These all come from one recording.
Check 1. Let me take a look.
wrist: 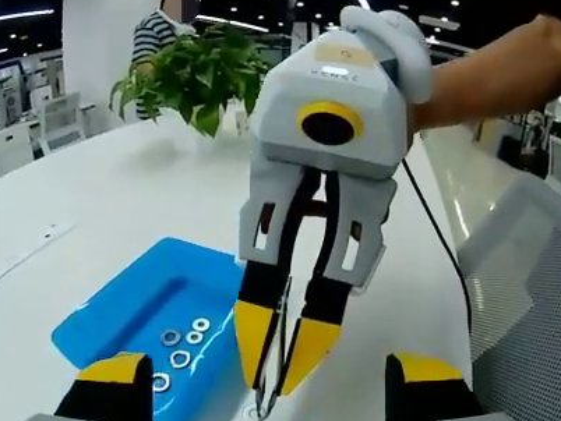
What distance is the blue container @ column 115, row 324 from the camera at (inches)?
It's about 8.9 in away.
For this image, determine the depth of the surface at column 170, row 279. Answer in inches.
Roughly 11.7 in.
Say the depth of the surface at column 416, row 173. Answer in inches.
It's 26.8 in away.
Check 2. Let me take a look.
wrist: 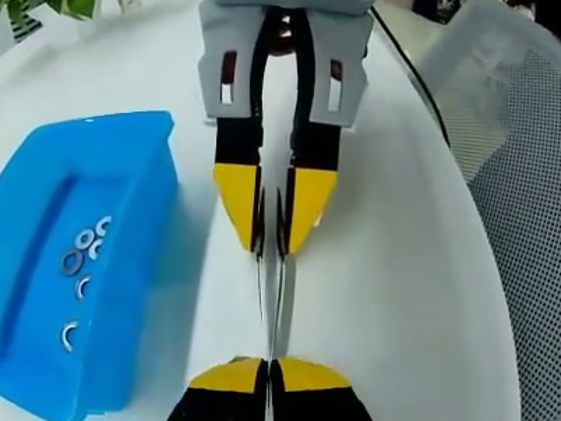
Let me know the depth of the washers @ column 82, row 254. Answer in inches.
The camera is 5.9 in from the washers @ column 82, row 254.
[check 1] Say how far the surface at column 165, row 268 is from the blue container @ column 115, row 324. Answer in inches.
Straight line: 3.3 in.
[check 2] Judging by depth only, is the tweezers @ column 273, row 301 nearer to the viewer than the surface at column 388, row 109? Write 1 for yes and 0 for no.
1
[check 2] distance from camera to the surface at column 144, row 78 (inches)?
11.6 in, roughly.
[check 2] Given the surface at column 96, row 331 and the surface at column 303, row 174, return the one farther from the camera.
The surface at column 303, row 174 is deeper.
